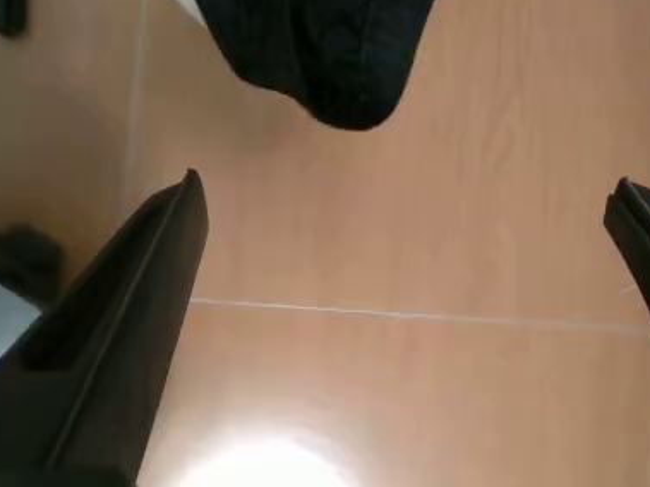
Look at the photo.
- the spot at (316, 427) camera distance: 803 millimeters
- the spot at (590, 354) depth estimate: 815 millimeters
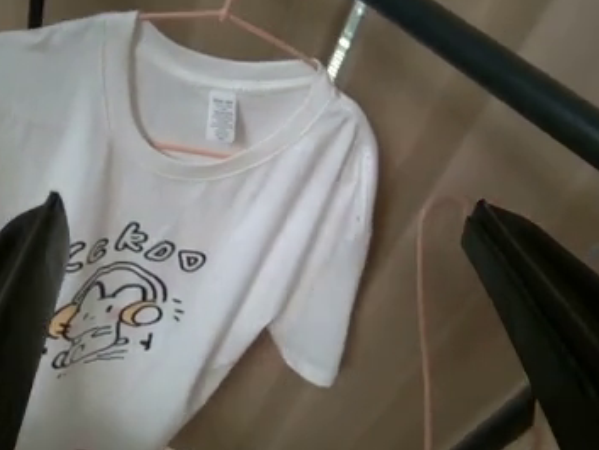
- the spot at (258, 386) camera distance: 1034 millimeters
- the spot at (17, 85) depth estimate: 422 millimeters
